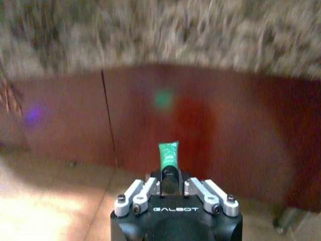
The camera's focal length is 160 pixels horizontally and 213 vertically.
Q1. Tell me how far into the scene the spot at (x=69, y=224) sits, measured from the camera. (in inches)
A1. It's about 29.0 in away.

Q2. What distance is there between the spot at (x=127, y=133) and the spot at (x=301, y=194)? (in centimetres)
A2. 61.6 cm

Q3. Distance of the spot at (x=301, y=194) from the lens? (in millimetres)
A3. It's about 548 mm away.

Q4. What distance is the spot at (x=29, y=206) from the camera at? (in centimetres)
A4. 79.1 cm.

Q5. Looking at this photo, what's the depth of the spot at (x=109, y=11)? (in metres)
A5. Estimated at 0.320 m.

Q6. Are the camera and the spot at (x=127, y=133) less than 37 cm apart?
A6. no

